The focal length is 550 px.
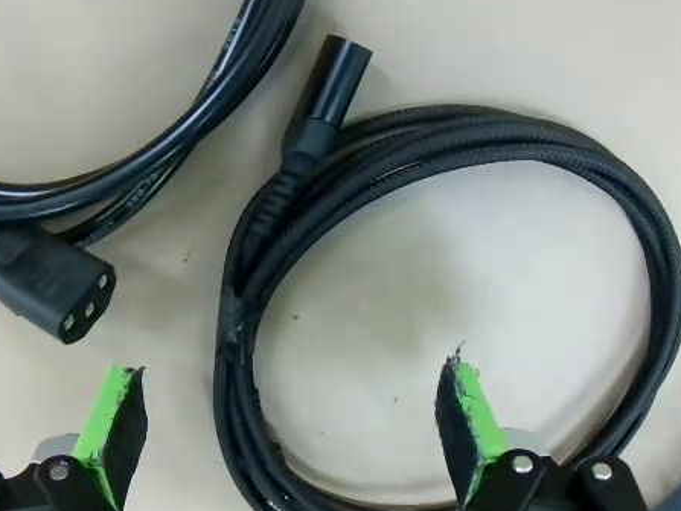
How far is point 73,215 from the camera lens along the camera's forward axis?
14.1cm

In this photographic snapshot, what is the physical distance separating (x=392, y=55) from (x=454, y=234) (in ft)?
0.182

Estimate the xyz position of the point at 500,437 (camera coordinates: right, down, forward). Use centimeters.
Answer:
(3.4, 3.8, 10.8)

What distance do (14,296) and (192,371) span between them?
0.065 metres

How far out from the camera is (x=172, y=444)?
18.0cm

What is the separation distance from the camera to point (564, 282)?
0.173 meters

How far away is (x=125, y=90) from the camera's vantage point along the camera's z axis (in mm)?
138

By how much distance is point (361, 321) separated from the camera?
170 mm

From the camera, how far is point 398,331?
0.566ft

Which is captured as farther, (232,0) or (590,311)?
(590,311)

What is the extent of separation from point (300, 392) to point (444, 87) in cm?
10.5

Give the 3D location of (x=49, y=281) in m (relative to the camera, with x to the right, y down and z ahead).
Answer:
(-0.072, 0.007, 0.123)

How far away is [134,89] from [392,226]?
3.26 inches

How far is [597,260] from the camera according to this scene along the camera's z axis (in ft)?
0.565

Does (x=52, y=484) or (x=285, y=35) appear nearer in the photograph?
(x=52, y=484)

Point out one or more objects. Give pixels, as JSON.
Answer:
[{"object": "smooth cable", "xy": [209, 89]}, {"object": "braided cable", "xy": [495, 131]}]

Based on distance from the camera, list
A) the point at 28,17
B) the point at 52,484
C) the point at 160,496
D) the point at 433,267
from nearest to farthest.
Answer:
the point at 52,484
the point at 28,17
the point at 433,267
the point at 160,496

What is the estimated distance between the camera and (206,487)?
0.617ft
